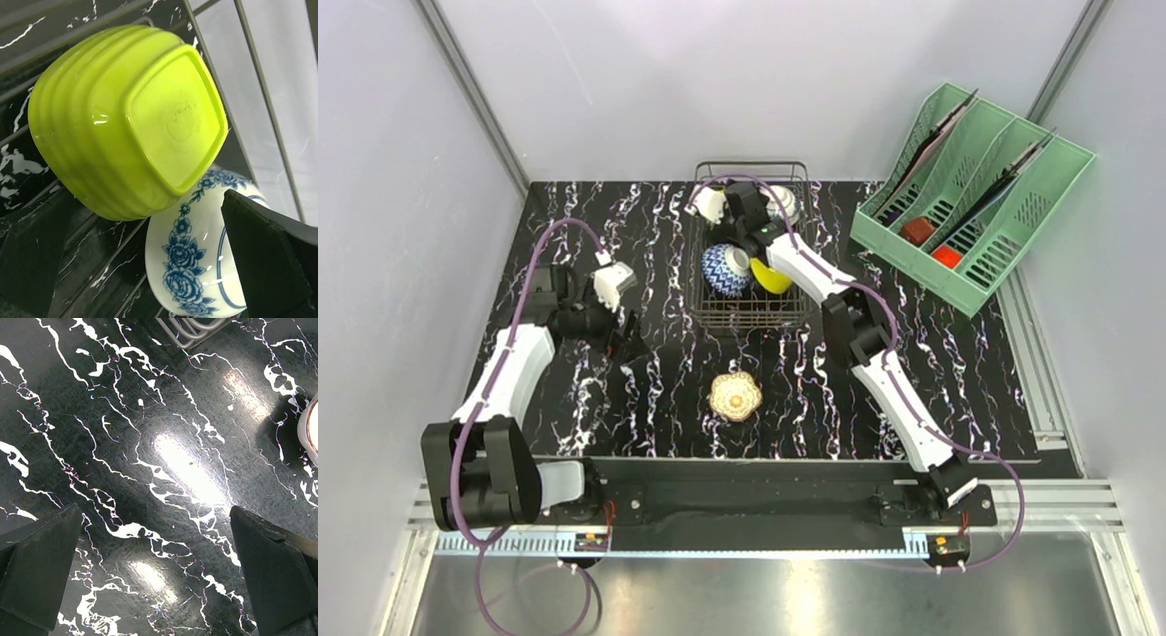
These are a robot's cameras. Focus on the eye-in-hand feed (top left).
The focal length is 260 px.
A gripper closing on the lime-green bowl at (126, 119) needs an opening of about 4 in.
